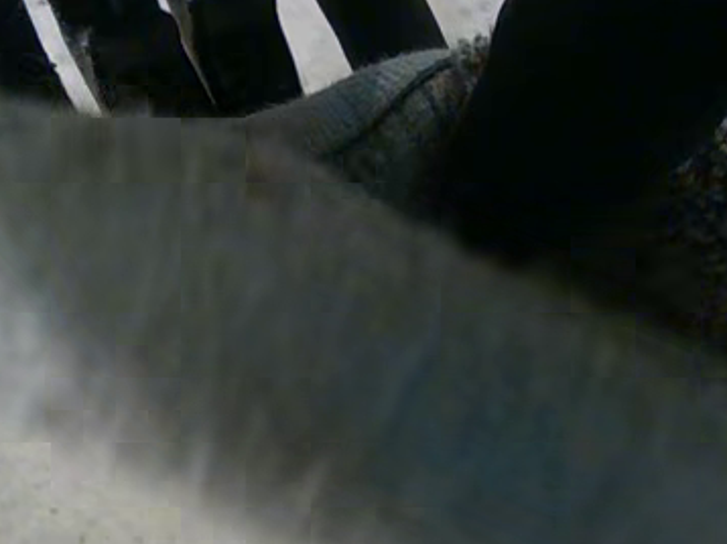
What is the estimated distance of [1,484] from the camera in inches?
23.68

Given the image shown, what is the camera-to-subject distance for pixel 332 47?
837 mm

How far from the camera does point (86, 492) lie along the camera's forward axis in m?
0.609

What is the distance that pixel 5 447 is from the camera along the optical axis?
614 mm

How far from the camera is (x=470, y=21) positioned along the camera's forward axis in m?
0.877

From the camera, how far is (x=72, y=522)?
59.7cm

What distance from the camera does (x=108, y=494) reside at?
2.001ft
